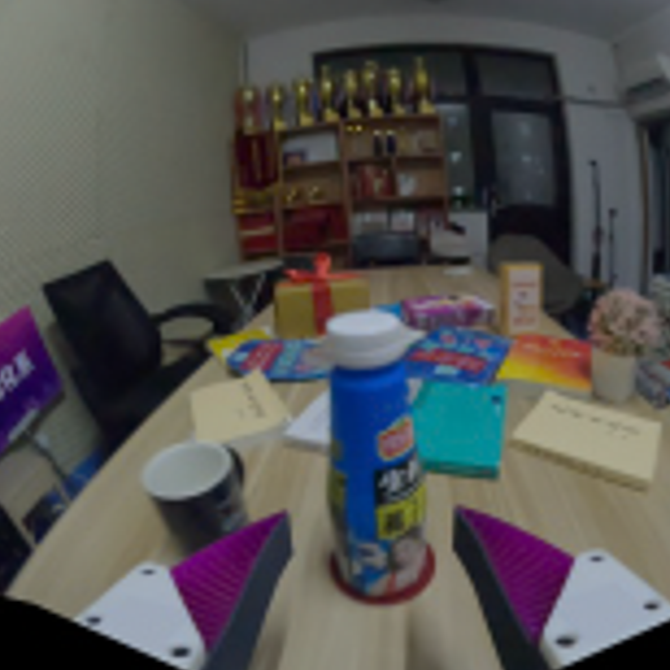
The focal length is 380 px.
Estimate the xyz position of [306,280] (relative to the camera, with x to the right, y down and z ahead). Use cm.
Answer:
(-6.5, -12.4, 85.7)

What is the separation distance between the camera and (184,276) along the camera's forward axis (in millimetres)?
2525

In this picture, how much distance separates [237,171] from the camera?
311.3 cm

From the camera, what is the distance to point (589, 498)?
29.7cm

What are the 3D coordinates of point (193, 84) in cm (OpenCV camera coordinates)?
(-113.4, -194.3, 228.3)

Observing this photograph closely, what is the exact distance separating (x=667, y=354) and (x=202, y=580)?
231.8 cm

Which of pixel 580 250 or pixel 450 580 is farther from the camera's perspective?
pixel 580 250

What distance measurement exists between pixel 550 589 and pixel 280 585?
0.263m

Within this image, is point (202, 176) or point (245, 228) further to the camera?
point (245, 228)

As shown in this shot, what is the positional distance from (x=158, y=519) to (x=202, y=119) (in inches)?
118.93

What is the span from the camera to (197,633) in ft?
0.213

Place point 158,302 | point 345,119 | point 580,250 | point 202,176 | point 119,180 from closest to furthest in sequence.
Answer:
point 119,180, point 158,302, point 202,176, point 345,119, point 580,250

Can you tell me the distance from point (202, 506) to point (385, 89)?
3.448 meters

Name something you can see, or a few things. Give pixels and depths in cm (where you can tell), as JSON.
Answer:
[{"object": "black office chair", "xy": [110, 328], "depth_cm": 139.6}, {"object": "tall cylindrical can", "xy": [376, 454], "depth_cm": 19.8}, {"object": "long wooden table", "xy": [659, 528], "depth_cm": 22.3}, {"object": "yellowish flat packet", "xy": [593, 437], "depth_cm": 37.2}, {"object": "red-framed shelf", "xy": [337, 171], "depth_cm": 313.0}, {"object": "squat dark cup", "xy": [193, 489]}]

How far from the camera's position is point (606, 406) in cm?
44.6

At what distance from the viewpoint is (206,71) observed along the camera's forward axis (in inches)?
94.52

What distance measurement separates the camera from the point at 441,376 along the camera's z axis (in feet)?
1.883

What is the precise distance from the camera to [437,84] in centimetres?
284.3
